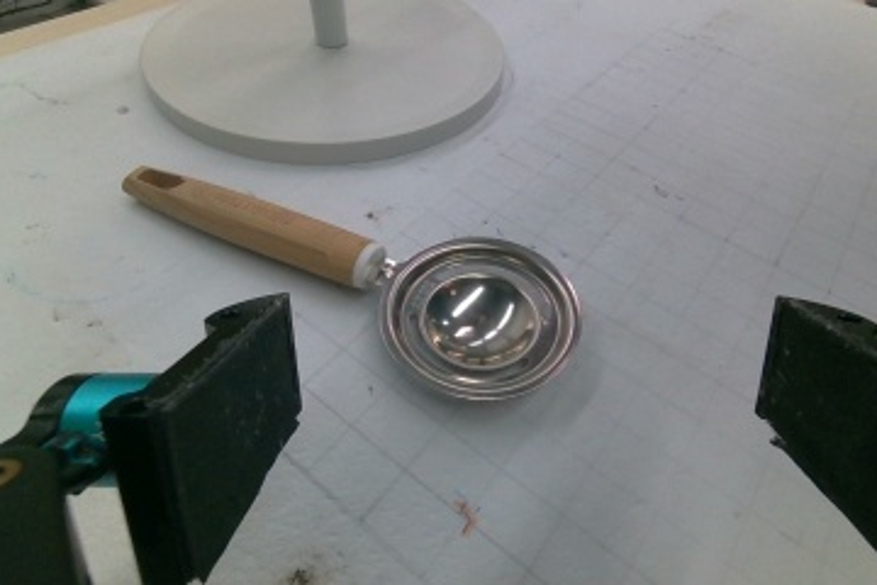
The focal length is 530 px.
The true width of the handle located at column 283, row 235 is 2.0 centimeters.
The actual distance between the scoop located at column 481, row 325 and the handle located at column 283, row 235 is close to 8.4 centimeters.
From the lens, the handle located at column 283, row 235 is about 20.5 centimeters away.
